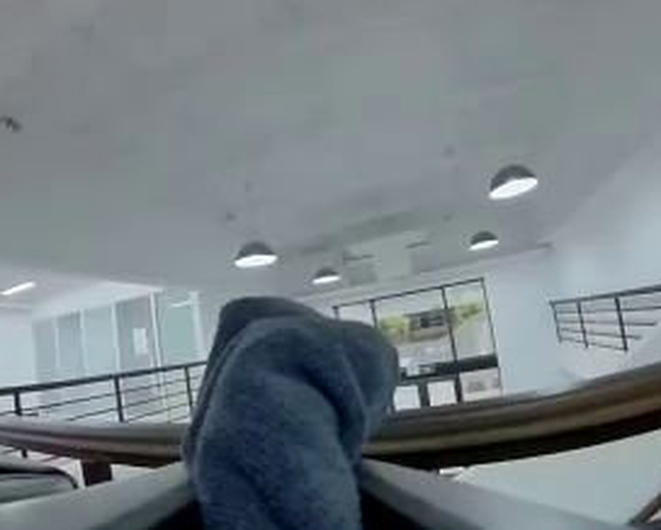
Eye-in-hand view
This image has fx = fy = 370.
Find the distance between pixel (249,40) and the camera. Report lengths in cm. 287 cm
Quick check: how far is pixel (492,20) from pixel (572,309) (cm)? 522 cm
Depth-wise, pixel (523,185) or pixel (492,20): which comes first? pixel (492,20)
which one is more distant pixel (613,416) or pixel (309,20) pixel (309,20)
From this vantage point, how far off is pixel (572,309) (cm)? 613 cm
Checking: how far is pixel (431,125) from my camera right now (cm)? 452 cm
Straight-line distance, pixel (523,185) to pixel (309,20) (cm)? 254 cm
